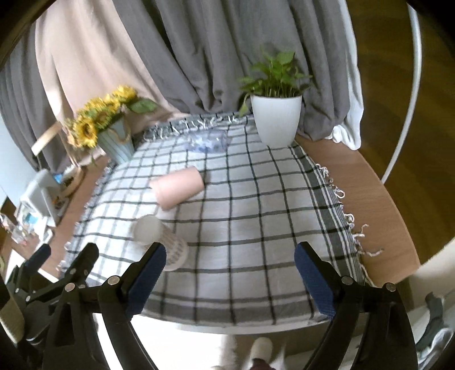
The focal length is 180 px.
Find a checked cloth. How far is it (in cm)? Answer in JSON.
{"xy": [264, 201], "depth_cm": 35.1}
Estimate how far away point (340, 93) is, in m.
0.346
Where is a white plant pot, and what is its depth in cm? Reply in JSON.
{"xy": [277, 116], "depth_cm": 38.9}
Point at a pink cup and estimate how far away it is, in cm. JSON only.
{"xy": [177, 186], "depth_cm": 34.6}
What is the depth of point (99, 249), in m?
0.318
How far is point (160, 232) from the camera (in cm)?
23.4
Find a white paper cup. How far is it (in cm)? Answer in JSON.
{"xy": [147, 230], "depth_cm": 23.5}
